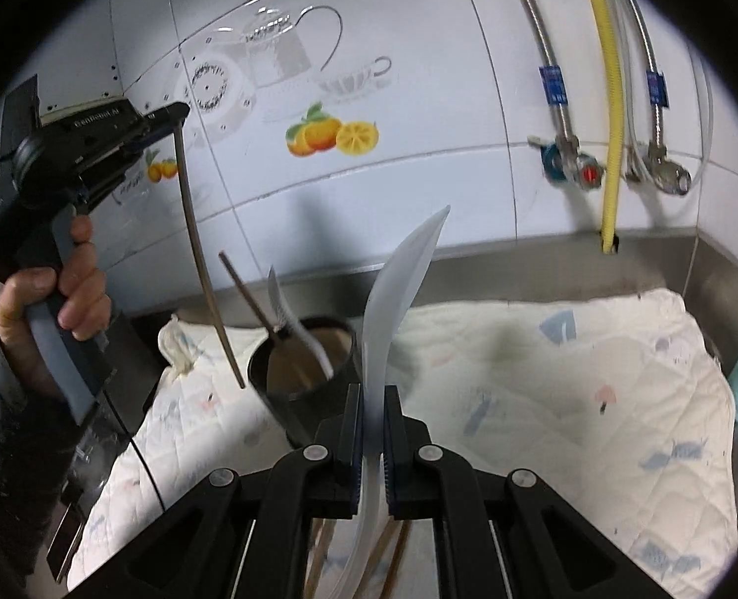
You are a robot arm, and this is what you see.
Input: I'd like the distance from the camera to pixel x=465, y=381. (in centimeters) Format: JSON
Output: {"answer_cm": 30.8}
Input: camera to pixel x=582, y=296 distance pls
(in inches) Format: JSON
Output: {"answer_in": 12.4}
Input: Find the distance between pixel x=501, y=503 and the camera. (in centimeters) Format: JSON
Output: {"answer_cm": 5.9}
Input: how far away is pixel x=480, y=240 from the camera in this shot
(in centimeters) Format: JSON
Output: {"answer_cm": 33.0}
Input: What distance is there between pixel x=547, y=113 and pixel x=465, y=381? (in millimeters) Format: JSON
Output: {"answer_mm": 306}
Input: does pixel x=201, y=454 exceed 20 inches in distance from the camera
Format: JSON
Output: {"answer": false}
